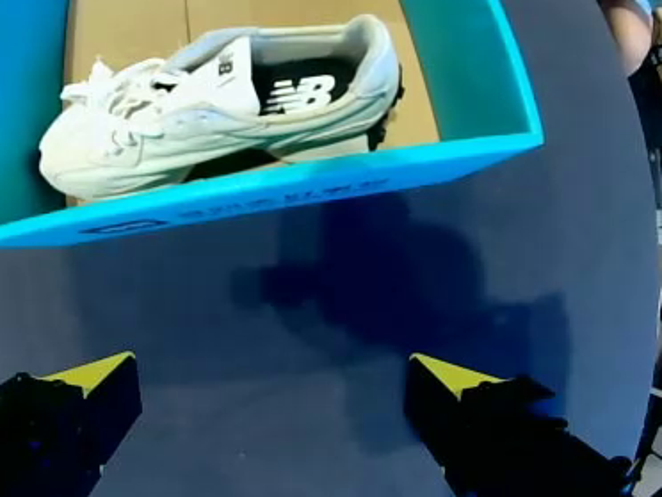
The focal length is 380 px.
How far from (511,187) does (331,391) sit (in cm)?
24.9

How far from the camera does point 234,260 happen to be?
1.010 feet

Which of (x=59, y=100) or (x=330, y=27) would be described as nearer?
(x=330, y=27)

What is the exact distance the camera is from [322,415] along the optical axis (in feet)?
1.048

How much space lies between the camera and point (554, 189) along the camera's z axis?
330 millimetres

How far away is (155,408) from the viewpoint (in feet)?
1.008

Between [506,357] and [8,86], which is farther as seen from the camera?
[506,357]

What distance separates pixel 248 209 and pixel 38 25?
0.941 ft

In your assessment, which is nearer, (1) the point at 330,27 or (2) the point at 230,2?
(1) the point at 330,27

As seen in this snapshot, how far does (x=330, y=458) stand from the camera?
1.056ft

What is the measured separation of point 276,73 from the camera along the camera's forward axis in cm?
25.8

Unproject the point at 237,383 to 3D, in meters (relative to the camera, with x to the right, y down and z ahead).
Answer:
(-0.080, 0.122, 0.312)

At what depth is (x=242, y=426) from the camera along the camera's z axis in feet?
1.031

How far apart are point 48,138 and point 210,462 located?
0.333m

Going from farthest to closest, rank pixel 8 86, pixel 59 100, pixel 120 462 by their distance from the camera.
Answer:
pixel 120 462, pixel 59 100, pixel 8 86

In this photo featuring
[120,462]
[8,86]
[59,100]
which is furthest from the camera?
[120,462]

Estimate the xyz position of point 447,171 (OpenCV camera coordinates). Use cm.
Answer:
(8.1, -5.1, 24.6)

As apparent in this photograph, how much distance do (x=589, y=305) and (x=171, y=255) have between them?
0.431m

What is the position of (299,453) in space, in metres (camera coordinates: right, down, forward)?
(-0.023, 0.196, 0.319)

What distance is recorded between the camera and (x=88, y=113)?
0.663 ft

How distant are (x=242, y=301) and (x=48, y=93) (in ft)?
0.910

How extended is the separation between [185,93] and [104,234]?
0.444ft

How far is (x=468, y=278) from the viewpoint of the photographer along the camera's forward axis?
32.5 centimetres
